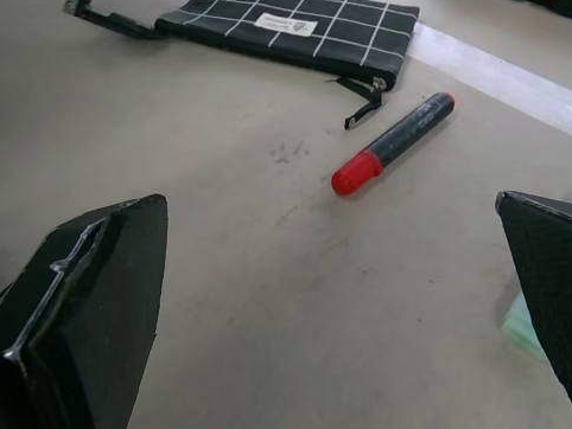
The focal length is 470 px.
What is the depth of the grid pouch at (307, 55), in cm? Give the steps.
Physical span ~ 20.0 cm
Edge pixels: (160, 32), (399, 70)
Span in the image = sqrt((399 - 160)**2 + (70 - 32)**2) = 242 px
Depth = focal length * physical span / span in the image = 470 * 20.0 / 242 = 38.8 cm
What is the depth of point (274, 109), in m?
0.327
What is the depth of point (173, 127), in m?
0.316
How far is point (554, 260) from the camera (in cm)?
8.0
